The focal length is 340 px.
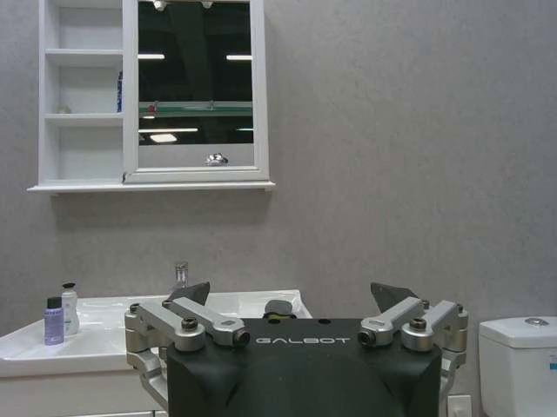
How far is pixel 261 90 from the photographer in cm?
115.9

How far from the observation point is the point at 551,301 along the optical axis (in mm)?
1350

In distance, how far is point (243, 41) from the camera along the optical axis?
1.180m

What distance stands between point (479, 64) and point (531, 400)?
1.251 meters

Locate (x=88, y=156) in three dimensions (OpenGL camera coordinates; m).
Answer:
(-0.667, 0.197, -1.210)

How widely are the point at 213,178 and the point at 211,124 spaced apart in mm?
189

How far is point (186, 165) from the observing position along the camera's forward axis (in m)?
1.148

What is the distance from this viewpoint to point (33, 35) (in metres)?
1.215

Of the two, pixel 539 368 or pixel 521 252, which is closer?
pixel 539 368

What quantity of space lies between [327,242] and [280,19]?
876mm

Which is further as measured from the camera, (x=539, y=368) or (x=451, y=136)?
(x=451, y=136)

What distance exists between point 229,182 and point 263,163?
13.2cm

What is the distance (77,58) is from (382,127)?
44.60 inches

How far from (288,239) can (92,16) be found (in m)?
1.073

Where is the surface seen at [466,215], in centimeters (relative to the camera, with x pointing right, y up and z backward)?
(75.7, -1.4, -132.7)

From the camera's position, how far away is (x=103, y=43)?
1.205m

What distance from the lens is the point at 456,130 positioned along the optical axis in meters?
1.337

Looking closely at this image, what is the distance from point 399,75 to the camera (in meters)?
1.324

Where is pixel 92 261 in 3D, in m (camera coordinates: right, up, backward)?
(-0.646, -0.178, -1.200)

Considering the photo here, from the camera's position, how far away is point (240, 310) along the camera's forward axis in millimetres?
1178
